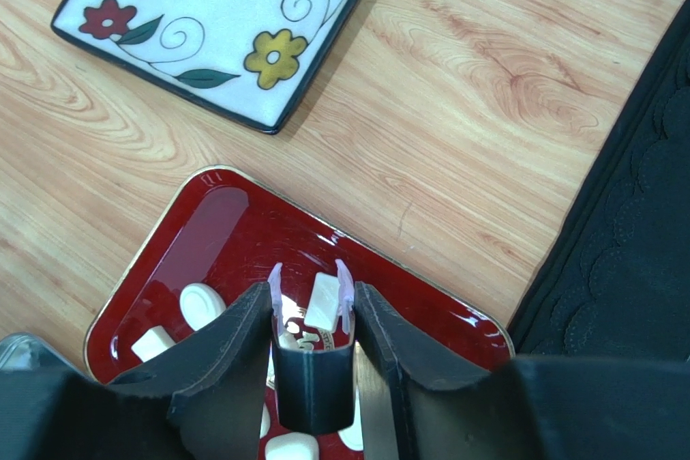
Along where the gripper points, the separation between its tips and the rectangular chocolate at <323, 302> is 6.8 centimeters.
